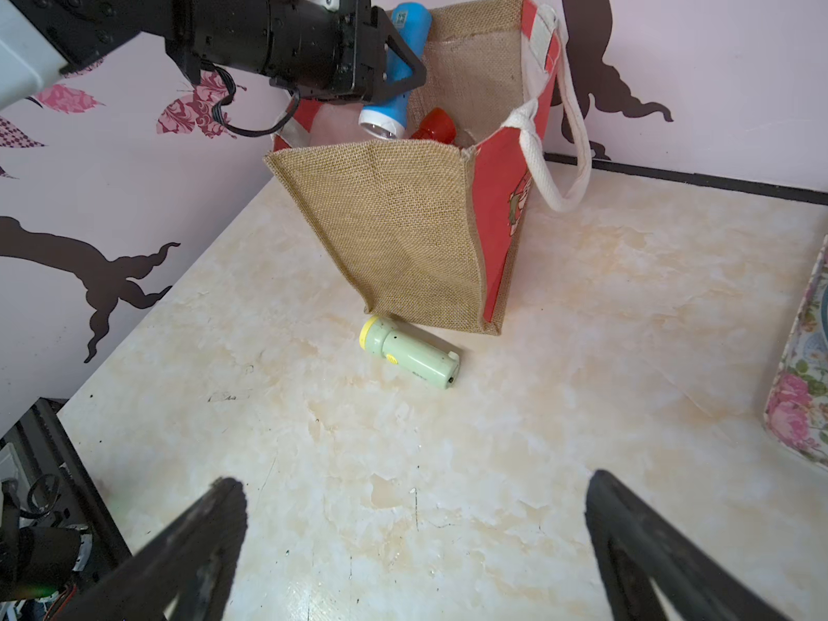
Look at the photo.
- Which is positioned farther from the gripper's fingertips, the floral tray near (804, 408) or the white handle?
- the floral tray
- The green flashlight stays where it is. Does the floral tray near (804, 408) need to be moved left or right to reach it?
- left
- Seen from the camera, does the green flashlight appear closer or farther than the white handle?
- farther
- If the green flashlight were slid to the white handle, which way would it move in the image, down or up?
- up
